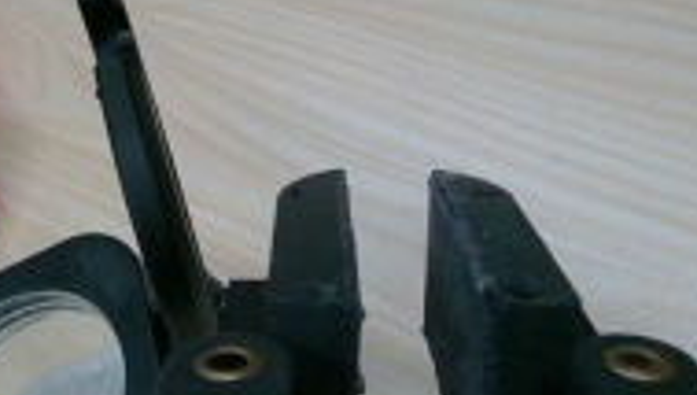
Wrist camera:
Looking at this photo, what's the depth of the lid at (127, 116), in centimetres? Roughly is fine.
approximately 11 cm
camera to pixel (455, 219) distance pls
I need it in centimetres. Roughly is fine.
approximately 9 cm
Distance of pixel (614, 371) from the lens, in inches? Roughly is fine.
approximately 3 in
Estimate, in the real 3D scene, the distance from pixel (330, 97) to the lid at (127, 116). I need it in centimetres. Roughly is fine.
approximately 20 cm
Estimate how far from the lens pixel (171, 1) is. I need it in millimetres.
approximately 357 mm
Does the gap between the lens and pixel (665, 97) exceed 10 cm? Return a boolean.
true
